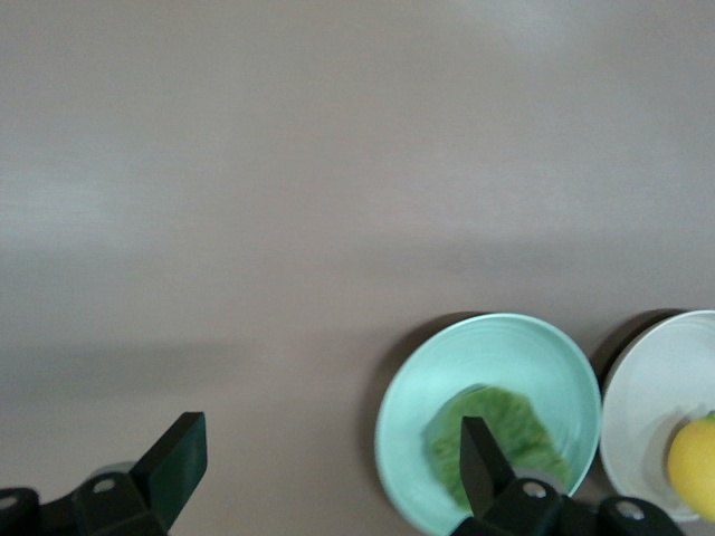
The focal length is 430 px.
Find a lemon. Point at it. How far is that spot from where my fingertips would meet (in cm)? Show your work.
Where the fingertips would meet: at (333, 436), depth ≈ 16.4 cm
Lemon: at (694, 467), depth ≈ 36.2 cm
Ahead = object depth - fingertip depth = 36.2 - 16.4 = 19.8 cm
Right of the fingertips ≈ 29.1 cm
Down from the fingertips ≈ 10.2 cm
Total distance = sqrt(ahead^2 + right^2 + down^2) = sqrt(19.8^2 + 29.1^2 + 10.2^2) = 36.6 cm
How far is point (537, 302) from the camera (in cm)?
38.3
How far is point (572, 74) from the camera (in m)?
0.37
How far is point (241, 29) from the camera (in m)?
0.32
